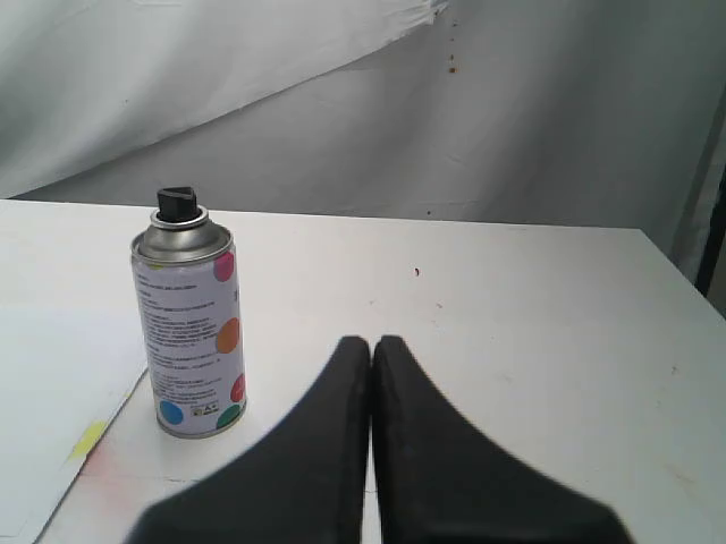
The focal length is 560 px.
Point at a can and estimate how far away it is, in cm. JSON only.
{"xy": [190, 329], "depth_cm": 33.4}
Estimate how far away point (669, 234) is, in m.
1.070
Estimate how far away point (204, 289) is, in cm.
32.8
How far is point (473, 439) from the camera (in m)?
0.079
